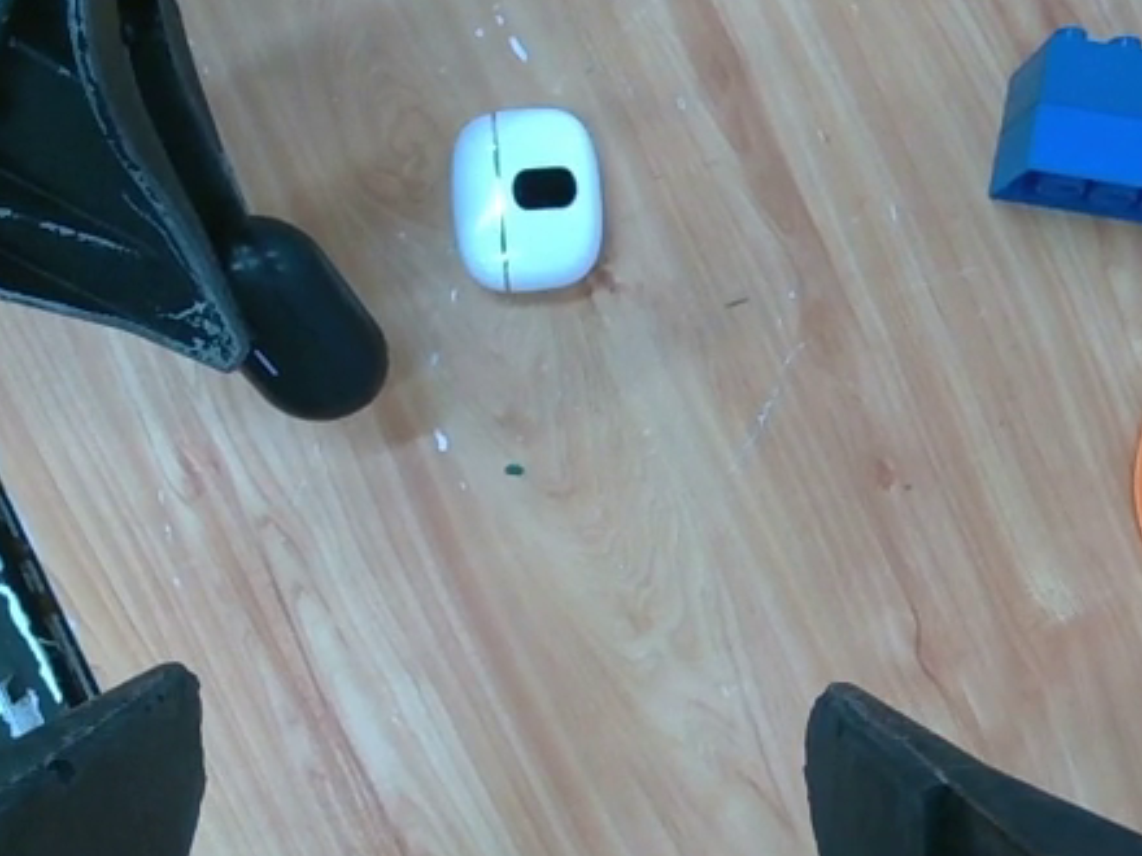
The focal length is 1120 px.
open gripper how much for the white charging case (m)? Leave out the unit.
0.044
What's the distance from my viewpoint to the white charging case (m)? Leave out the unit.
0.328
